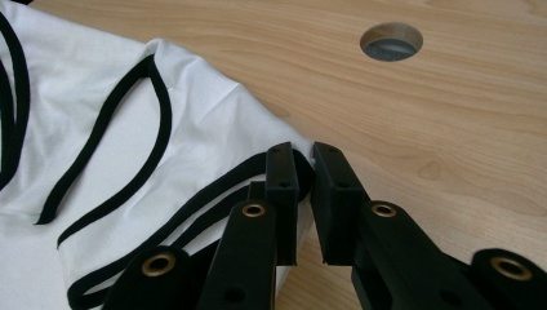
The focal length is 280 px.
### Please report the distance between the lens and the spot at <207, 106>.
18.7 centimetres

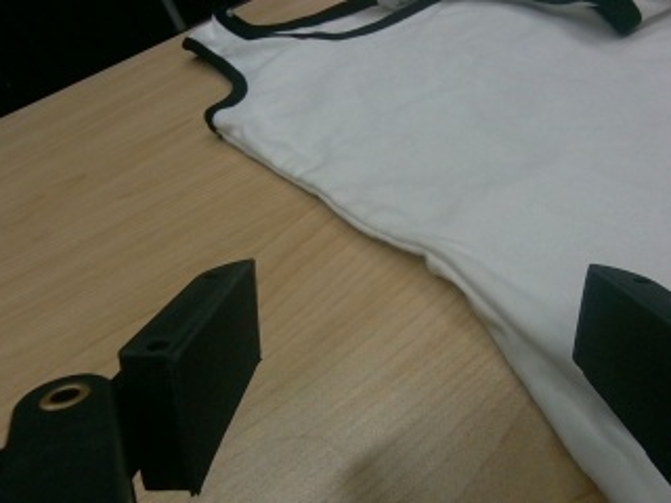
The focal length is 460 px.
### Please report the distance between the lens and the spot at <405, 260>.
16.0 centimetres

